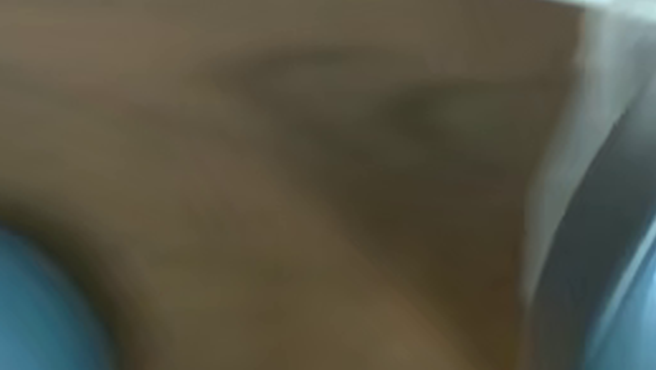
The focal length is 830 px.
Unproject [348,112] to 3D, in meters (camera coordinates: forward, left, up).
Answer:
(0.445, -0.013, 0.038)

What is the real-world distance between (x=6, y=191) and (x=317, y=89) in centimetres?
15.2

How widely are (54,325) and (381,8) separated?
0.240m

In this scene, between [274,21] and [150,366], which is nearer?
[150,366]

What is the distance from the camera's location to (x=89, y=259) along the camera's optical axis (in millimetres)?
390

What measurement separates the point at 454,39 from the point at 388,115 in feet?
0.231

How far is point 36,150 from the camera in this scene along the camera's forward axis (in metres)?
0.412

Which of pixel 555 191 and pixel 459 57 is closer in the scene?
pixel 555 191

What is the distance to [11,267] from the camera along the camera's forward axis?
15.00 inches

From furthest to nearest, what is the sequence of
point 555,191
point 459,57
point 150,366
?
point 459,57 > point 555,191 > point 150,366

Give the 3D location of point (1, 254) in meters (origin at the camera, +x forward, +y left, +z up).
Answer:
(0.383, 0.134, -0.030)

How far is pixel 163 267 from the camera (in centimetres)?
39.2

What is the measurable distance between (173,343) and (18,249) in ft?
0.253

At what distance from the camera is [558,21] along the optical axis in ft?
1.636

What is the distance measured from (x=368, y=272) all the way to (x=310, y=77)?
11.4 centimetres

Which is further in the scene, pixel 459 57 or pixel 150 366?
pixel 459 57

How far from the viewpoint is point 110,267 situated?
0.390 metres

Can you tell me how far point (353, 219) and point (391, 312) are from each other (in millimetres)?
52

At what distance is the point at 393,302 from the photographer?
1.303ft

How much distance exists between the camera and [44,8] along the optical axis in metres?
0.449

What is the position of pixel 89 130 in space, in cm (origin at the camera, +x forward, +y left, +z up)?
(42.0, 10.8, 2.5)

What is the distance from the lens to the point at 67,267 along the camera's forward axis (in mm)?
387

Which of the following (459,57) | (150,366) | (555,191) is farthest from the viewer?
(459,57)
